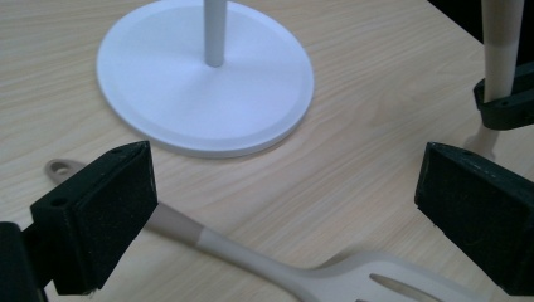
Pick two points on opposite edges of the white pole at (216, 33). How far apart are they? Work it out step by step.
Physical span ~ 1.8 cm
Edges: (204, 33), (224, 33)
Span in pixels = 224 - 204 = 20 px
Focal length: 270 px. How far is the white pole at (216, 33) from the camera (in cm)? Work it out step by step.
Distance from the camera = focal length * physical span / span in pixels = 270 * 1.8 / 20 = 24.3 cm
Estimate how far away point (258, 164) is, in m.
0.236
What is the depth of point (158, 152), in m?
0.222
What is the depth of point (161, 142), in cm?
21.8
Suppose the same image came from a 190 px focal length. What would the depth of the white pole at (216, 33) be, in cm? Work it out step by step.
Distance from the camera = focal length * physical span / span in pixels = 190 * 1.8 / 20 = 17.1 cm
